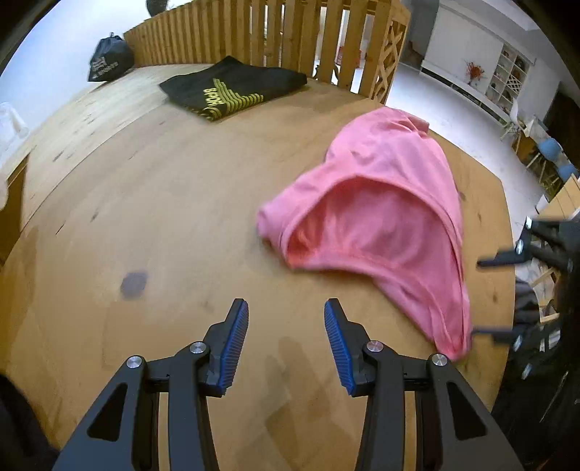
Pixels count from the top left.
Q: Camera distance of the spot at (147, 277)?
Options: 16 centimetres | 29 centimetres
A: 16 centimetres
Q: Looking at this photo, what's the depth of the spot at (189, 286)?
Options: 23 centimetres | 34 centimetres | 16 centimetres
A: 16 centimetres
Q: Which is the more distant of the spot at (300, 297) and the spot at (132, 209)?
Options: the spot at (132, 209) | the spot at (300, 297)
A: the spot at (132, 209)
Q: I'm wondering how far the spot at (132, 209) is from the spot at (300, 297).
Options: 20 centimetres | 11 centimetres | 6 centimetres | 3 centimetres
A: 20 centimetres
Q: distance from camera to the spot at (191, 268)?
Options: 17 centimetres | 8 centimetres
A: 17 centimetres
